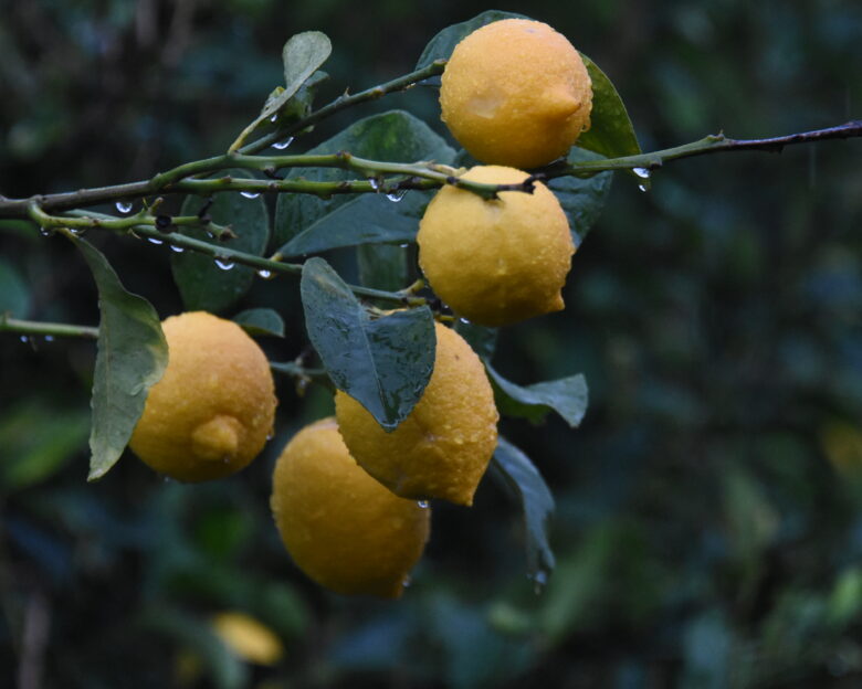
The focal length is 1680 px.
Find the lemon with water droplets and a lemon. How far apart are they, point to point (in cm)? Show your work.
Lemon with water droplets: pixel (430, 430), depth ≈ 66.0 cm
Lemon: pixel (344, 517), depth ≈ 75.5 cm
Gap across the image ≈ 5.9 cm
Depth gap = 75.5 - 66.0 = 9.5 cm
Straight-line distance = √(gap across the image² + depth gap²) = √(5.9² + 9.5²) = 11.2 cm
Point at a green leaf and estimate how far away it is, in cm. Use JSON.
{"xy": [121, 361], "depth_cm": 67.5}
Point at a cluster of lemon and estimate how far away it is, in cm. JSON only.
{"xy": [456, 409], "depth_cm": 66.3}
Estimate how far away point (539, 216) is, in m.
0.626
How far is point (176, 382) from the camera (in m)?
0.718
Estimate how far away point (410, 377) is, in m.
0.631
